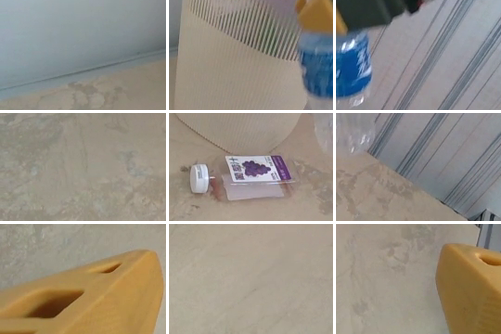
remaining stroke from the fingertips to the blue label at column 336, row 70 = 23.1 centimeters.
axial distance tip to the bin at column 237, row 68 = 40.9 centimeters.
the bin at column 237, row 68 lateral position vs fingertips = Left 8.0 centimeters.
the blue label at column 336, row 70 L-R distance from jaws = Right 3.4 centimeters.
